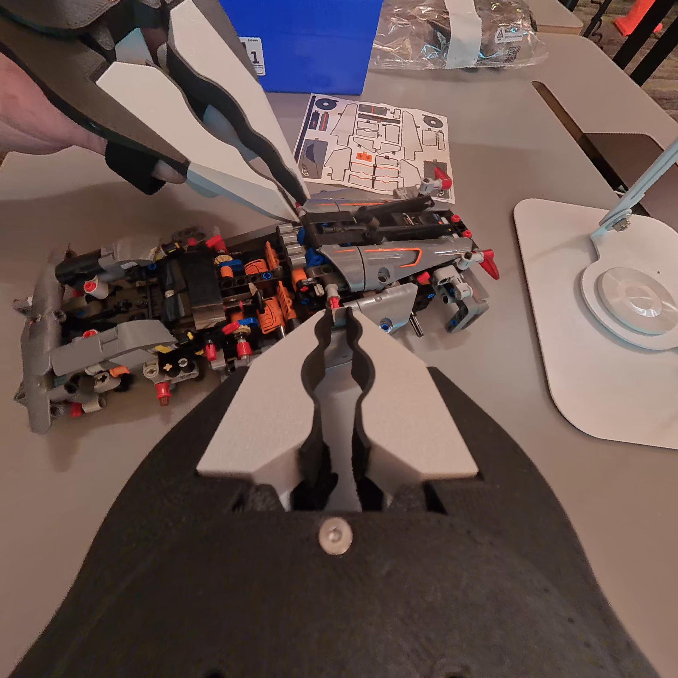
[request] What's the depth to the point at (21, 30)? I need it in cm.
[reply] 10.6 cm
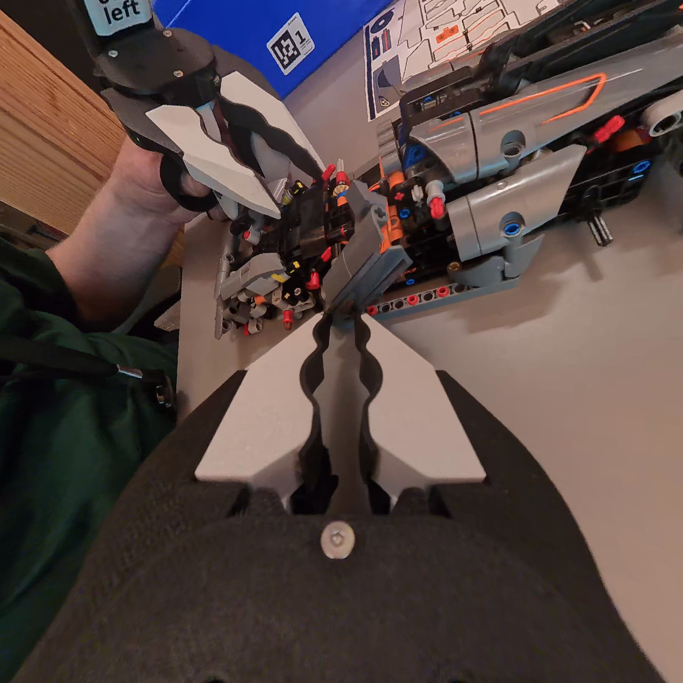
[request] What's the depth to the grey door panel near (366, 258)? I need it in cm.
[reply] 11.8 cm
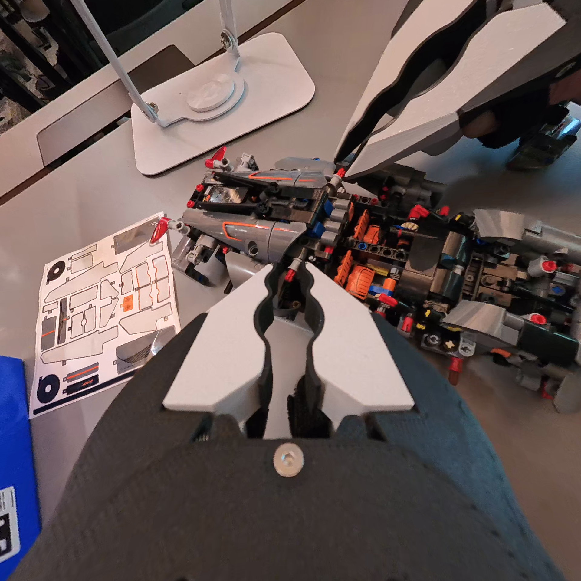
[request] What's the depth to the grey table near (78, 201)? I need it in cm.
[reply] 29.8 cm
